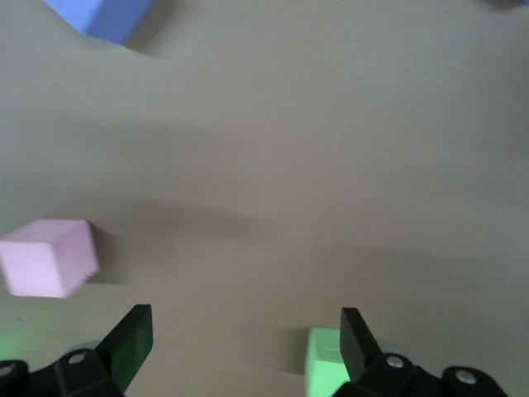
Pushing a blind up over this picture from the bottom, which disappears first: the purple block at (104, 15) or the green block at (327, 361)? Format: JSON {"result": "the green block"}
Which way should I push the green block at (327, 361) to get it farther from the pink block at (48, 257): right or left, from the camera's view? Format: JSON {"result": "right"}
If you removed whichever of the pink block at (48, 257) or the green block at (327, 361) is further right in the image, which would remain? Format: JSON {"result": "the pink block"}
